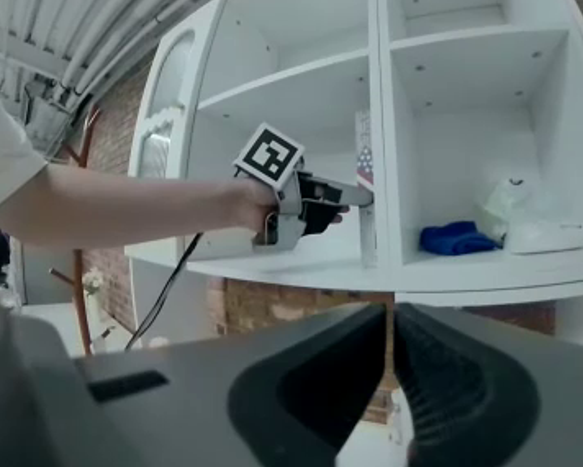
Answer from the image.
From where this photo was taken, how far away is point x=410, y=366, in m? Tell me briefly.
Looking through the camera, point x=410, y=366 is about 0.09 meters away.
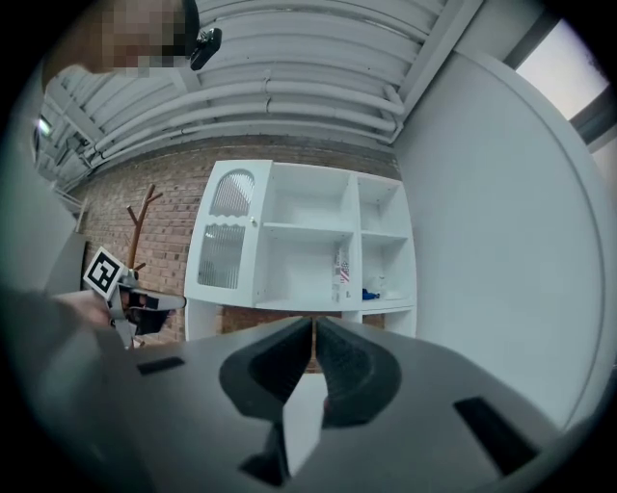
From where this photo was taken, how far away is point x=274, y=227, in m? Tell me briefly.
Looking through the camera, point x=274, y=227 is about 0.59 meters away.
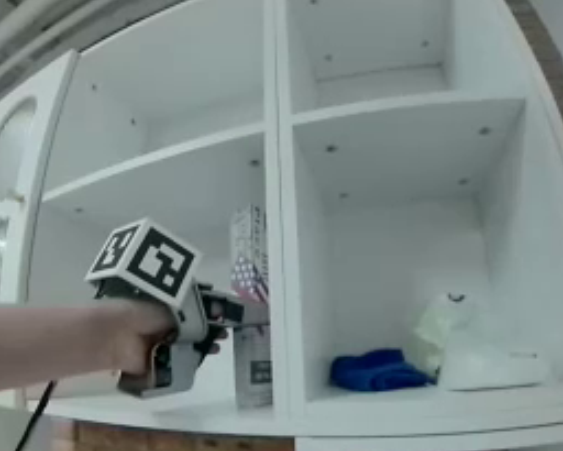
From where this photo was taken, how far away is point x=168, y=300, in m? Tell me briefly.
Looking through the camera, point x=168, y=300 is about 0.29 meters away.
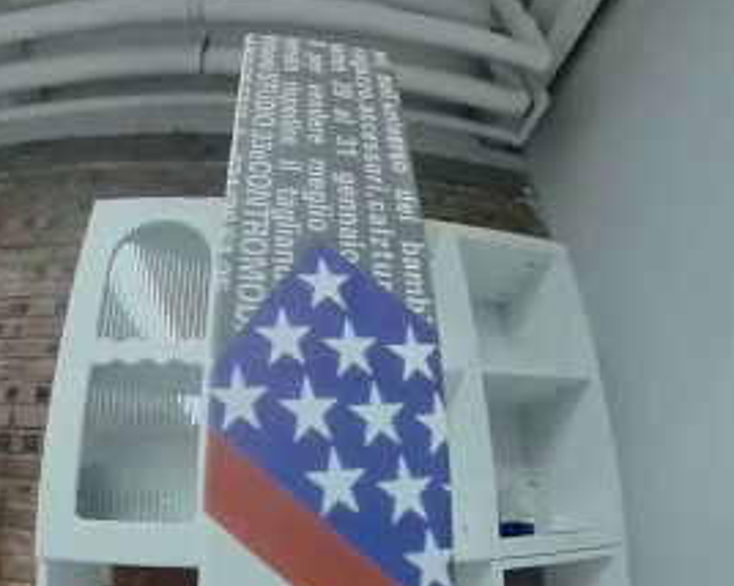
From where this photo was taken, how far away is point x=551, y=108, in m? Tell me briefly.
Looking through the camera, point x=551, y=108 is about 1.59 meters away.
